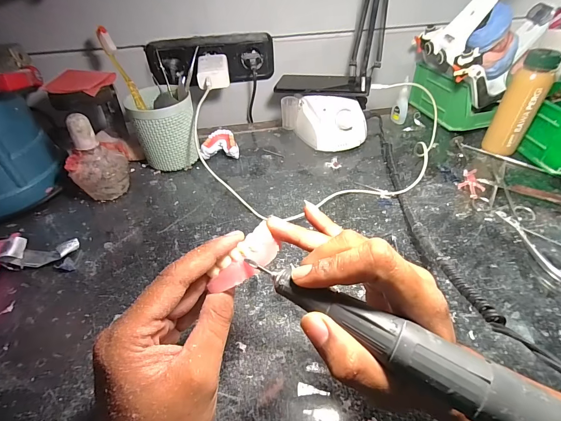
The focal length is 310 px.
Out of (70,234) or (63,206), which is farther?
(63,206)

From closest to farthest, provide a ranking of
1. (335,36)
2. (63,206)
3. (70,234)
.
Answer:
(70,234) → (63,206) → (335,36)

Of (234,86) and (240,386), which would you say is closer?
(240,386)

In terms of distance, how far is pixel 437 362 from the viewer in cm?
14.2

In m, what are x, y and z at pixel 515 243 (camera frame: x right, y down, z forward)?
(0.284, 0.040, 0.371)

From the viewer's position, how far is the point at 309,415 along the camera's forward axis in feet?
0.808

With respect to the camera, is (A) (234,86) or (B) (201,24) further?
(A) (234,86)

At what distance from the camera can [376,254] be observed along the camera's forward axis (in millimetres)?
149

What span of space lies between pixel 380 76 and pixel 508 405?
640 mm

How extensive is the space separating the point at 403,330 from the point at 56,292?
36.2 cm

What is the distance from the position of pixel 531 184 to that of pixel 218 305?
1.638 ft

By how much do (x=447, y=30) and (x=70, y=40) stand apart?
0.609 metres

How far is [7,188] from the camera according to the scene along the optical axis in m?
0.413

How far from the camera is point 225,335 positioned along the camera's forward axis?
18.4 centimetres

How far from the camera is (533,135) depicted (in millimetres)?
492

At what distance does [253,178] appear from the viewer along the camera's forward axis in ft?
1.594

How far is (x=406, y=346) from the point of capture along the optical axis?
5.77 inches

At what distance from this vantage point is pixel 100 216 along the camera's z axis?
428mm

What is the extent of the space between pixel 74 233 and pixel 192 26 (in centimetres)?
38.8

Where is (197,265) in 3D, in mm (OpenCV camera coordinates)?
(-49, 33, 183)

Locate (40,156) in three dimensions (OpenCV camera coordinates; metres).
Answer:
(-0.346, -0.078, 0.441)

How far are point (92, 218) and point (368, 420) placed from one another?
40.9 centimetres

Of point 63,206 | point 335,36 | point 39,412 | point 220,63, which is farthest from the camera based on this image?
point 335,36
